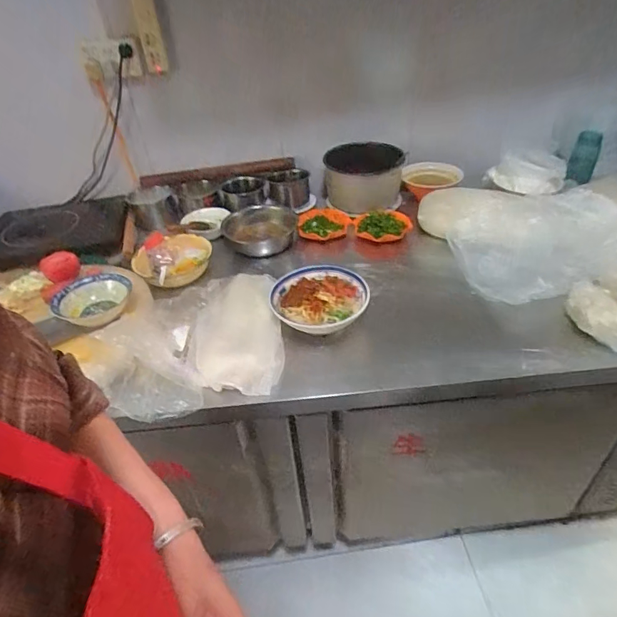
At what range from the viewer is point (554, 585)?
1.25 m

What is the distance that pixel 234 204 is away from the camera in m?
1.30

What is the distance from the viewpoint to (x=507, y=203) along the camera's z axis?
1139 millimetres

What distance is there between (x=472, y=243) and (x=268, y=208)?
1.847ft

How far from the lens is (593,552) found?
51.06 inches

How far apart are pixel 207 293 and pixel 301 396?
12.64 inches

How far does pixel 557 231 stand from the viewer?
3.601 feet

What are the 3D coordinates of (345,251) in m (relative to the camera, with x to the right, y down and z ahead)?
(0.101, -0.155, 1.192)

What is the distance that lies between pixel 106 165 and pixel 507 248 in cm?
111.4

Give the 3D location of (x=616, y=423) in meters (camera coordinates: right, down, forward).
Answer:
(0.627, 0.235, 0.895)

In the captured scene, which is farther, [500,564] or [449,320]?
[500,564]

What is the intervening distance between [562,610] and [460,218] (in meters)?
1.11

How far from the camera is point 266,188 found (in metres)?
1.29

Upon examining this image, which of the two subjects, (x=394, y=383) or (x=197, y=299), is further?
(x=197, y=299)

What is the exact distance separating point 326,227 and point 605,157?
1105 millimetres

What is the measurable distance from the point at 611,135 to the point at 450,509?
4.509 ft

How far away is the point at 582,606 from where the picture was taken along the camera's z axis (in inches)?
47.70

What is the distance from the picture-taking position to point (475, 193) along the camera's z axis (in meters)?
1.16

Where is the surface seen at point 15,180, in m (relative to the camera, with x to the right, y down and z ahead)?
(-0.809, -0.354, 1.213)

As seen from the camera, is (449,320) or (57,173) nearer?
(449,320)

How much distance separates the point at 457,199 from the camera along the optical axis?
1.17 m

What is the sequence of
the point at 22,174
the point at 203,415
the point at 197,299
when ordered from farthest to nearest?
the point at 22,174 → the point at 197,299 → the point at 203,415

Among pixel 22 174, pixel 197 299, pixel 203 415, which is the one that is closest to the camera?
pixel 203 415
